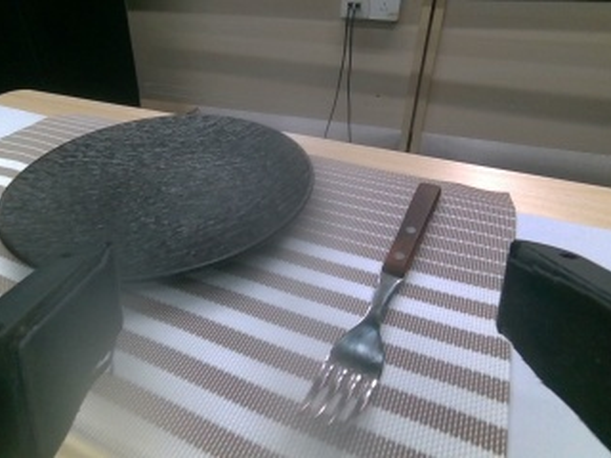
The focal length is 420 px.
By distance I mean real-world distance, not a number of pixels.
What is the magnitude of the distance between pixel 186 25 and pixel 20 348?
61.43 inches

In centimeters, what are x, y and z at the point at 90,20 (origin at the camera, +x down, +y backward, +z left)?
(-54.3, -102.7, 55.7)

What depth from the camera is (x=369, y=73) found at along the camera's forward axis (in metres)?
1.338

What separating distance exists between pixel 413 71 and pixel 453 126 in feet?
0.720

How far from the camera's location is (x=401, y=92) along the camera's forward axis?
1351mm

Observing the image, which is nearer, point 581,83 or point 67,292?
point 67,292

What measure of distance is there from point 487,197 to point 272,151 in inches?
6.33

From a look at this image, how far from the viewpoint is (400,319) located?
21.0 centimetres

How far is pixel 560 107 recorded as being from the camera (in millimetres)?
1240

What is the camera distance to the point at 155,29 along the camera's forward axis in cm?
142.4

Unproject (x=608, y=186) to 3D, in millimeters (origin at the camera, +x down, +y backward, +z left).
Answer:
(-126, -1284, -881)

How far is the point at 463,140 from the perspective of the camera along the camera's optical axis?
136.0 cm

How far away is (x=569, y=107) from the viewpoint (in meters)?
1.233

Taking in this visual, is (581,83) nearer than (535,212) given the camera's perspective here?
No

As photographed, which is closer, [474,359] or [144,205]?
[474,359]

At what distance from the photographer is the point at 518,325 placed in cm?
8.9

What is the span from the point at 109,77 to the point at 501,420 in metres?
1.270

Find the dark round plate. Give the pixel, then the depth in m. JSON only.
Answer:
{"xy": [153, 191], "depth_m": 0.289}
